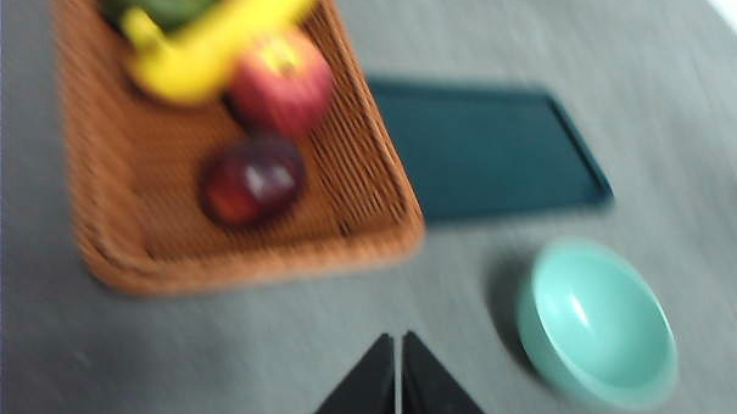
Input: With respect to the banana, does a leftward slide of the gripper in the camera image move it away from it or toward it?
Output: Toward it
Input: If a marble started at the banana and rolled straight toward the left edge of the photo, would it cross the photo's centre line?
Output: No
